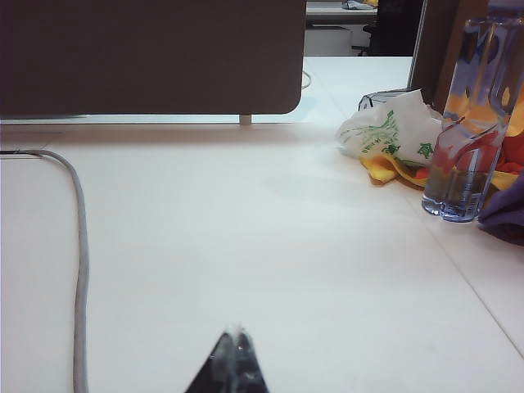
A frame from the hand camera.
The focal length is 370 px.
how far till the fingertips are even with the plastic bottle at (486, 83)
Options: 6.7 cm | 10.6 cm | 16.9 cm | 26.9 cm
26.9 cm
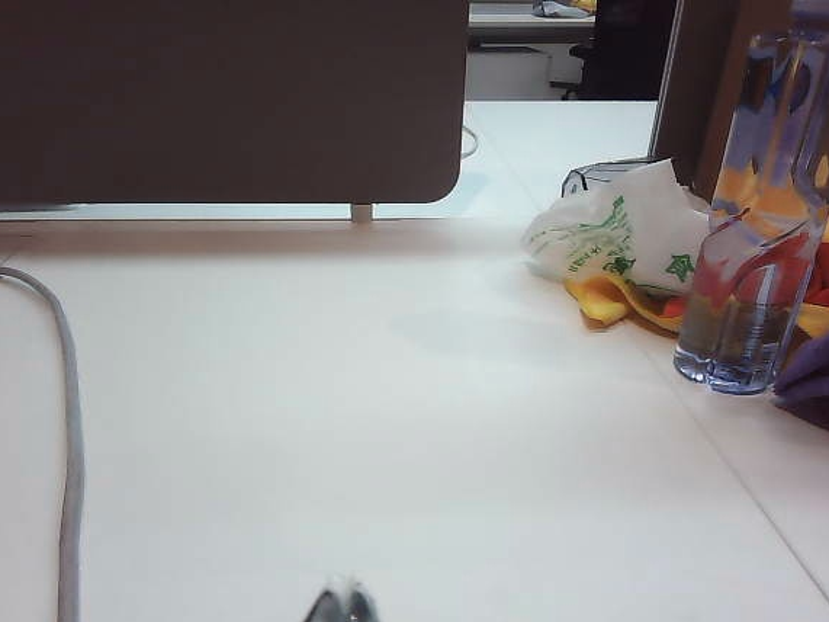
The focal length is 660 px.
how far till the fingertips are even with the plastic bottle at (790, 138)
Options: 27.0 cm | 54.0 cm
27.0 cm
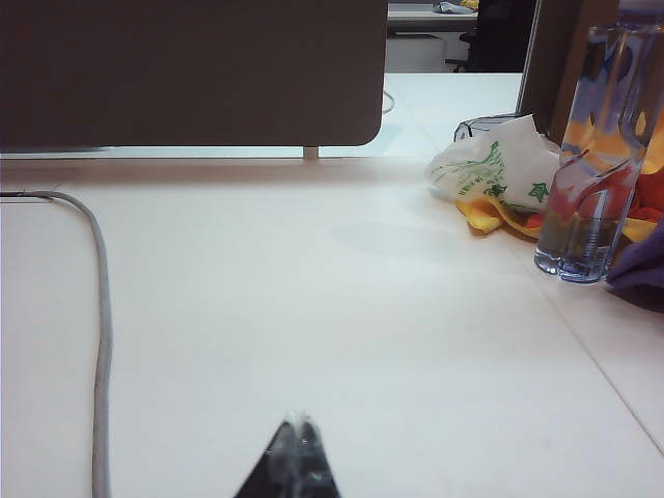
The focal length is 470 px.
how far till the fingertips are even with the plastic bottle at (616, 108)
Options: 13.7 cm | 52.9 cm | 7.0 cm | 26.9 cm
26.9 cm
